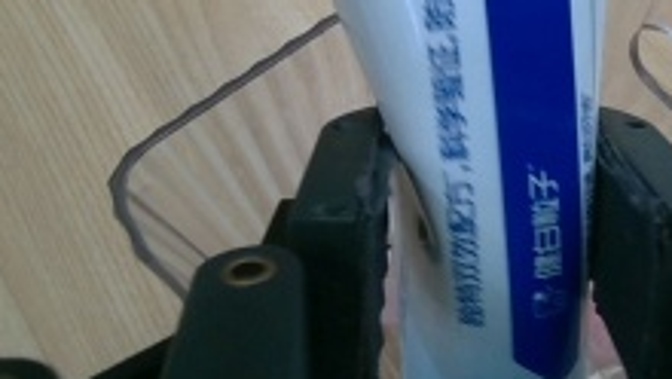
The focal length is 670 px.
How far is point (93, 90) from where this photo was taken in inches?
9.41

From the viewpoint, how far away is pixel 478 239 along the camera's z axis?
0.081m

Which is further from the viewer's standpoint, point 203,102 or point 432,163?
point 203,102

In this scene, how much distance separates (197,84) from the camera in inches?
9.27

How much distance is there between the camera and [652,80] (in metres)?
0.216

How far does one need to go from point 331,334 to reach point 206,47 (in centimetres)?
18.2

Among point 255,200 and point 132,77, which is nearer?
point 255,200

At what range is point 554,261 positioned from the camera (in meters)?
0.082

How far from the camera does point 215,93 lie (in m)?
0.234

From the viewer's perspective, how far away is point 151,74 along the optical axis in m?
0.239

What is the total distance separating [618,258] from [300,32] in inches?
7.08

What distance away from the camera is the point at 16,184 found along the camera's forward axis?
229 mm

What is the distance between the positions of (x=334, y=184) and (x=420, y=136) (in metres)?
0.012

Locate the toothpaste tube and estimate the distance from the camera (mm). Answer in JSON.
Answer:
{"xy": [484, 62], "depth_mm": 72}

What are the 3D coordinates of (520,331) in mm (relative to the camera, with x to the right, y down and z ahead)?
(24, 18, 85)

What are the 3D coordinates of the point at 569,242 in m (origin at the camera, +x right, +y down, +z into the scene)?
(0.029, 0.007, 0.081)

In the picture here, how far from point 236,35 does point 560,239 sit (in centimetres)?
18.4

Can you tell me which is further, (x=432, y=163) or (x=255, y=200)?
(x=255, y=200)
